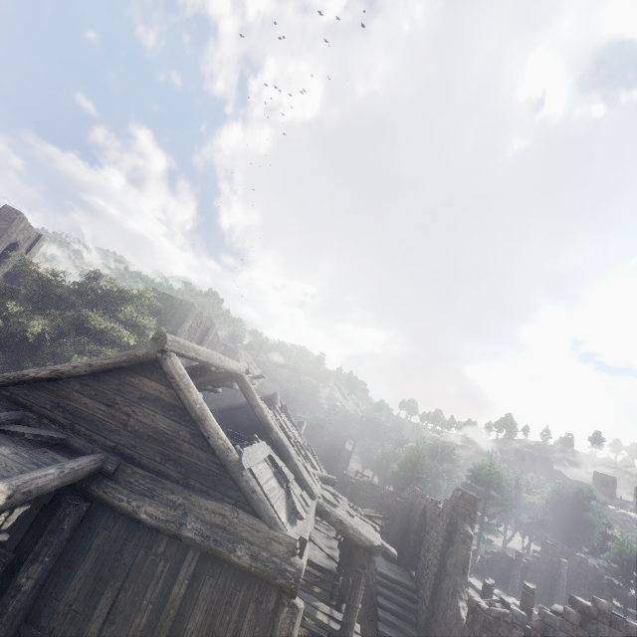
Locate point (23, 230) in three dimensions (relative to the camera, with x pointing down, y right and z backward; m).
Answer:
(-8.23, -27.57, -29.75)

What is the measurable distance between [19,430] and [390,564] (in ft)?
76.0

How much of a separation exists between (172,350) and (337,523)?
797 cm

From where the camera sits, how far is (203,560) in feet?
20.4

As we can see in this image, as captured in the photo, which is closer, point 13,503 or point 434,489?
point 13,503

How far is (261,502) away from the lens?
21.7ft

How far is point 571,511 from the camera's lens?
150 feet

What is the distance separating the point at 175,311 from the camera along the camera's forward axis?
108ft

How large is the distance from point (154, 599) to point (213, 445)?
2782mm

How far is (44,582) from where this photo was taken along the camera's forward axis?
6004 mm

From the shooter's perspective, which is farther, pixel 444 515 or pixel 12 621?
pixel 444 515

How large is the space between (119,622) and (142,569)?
0.82 meters

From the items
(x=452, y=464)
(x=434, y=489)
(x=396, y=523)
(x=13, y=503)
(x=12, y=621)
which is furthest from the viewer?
(x=452, y=464)

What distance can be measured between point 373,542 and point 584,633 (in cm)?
864

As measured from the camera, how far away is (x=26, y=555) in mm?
6227

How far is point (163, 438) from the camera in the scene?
7.08 metres

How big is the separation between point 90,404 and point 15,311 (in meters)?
15.5

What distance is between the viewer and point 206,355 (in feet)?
30.1

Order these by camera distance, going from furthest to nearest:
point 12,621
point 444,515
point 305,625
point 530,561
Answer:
point 530,561 > point 444,515 > point 305,625 > point 12,621

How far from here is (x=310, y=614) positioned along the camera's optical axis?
9969mm

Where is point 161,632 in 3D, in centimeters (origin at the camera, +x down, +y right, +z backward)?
(560, -280, -568)

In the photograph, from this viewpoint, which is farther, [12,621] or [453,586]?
[453,586]

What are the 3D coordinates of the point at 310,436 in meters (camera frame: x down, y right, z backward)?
(16.87, -1.21, -45.56)
